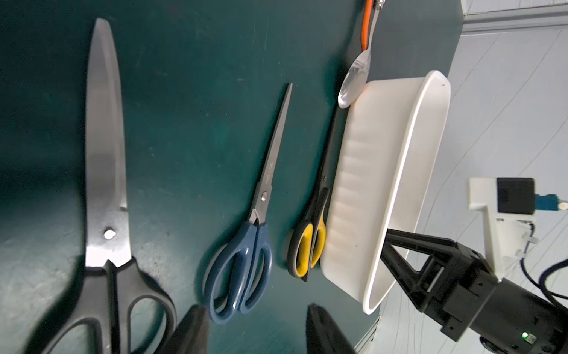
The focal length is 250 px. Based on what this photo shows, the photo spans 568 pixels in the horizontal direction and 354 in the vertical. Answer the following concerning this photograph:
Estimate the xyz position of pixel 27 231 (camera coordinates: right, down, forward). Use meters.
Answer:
(-0.097, 0.019, 0.086)

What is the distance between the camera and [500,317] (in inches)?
9.50

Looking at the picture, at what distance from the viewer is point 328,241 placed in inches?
11.26

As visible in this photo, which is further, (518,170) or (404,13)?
(518,170)

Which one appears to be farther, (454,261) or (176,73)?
(454,261)

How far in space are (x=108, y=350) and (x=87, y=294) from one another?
0.104 feet

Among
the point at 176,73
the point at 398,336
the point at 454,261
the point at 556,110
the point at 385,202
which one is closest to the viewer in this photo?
the point at 176,73

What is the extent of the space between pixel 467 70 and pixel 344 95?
1.828ft

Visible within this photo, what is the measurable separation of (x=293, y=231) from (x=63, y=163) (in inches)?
7.21

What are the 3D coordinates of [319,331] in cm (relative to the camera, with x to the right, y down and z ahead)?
(1.1, 4.6, 8.2)

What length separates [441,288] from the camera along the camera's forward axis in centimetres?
25.9

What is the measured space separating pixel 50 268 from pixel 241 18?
5.72 inches

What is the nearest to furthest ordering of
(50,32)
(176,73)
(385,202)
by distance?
(50,32)
(176,73)
(385,202)

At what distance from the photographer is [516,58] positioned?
1.928ft

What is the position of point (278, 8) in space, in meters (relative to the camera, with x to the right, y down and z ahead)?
(-0.004, -0.099, 0.159)

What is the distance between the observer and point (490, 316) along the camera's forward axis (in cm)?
24.4

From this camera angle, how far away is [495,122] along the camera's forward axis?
60.0 centimetres

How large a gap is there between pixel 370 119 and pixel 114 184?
21.7 cm

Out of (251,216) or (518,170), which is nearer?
(251,216)

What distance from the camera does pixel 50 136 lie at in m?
0.085

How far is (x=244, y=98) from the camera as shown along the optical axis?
0.155m

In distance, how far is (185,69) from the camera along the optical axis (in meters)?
0.120

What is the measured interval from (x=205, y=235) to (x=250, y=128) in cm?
7.1
